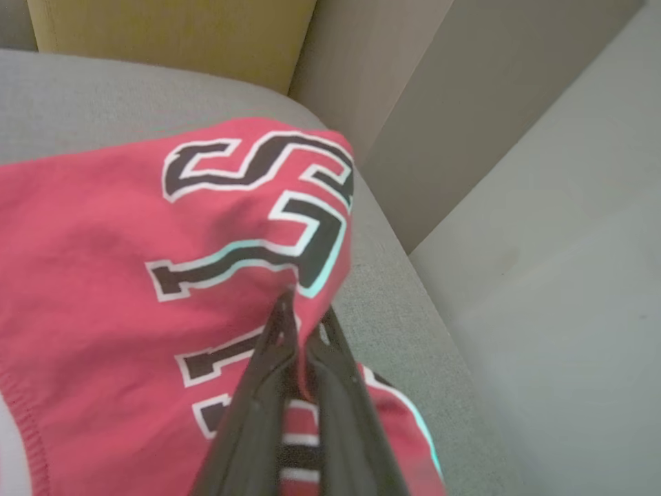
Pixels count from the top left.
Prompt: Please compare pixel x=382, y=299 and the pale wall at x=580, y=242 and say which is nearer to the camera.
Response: pixel x=382, y=299

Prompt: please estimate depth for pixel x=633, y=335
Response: 37.3 centimetres

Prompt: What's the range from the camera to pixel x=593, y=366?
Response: 40.8 centimetres

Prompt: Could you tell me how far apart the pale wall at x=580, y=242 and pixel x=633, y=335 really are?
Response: 12.2 centimetres

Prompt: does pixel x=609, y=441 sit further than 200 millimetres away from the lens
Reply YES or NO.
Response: YES

